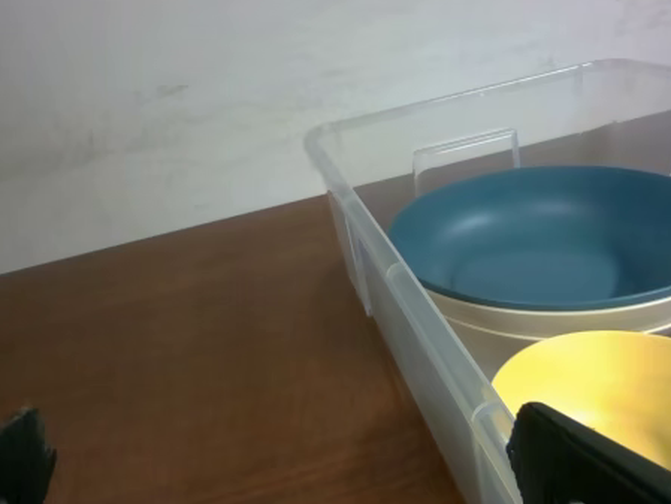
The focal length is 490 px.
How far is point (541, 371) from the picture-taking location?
249 millimetres

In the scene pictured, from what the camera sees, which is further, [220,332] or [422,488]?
[220,332]

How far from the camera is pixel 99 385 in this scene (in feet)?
1.237

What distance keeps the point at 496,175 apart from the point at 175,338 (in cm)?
31.1

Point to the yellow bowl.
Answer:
(635, 394)

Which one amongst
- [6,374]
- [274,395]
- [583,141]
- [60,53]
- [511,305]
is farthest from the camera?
[60,53]

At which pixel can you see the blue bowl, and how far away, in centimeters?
(564, 257), 38.9 centimeters

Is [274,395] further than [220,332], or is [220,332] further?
[220,332]

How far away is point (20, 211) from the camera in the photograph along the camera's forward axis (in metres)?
0.560

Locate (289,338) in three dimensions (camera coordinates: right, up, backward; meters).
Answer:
(-0.039, -0.071, -0.395)

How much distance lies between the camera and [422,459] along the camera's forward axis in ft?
0.929

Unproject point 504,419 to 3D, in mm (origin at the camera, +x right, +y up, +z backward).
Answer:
(46, -46, -137)

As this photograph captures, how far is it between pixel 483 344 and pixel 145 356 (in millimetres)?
273

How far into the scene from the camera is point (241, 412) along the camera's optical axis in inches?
13.07

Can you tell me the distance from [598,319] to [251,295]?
29.4 centimetres

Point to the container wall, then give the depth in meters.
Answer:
(405, 313), 0.189 meters

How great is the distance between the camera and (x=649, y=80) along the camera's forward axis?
1.328 feet

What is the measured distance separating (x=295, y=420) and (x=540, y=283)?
20.3cm

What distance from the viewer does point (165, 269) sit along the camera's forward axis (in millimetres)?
528

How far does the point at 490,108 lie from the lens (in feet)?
1.414
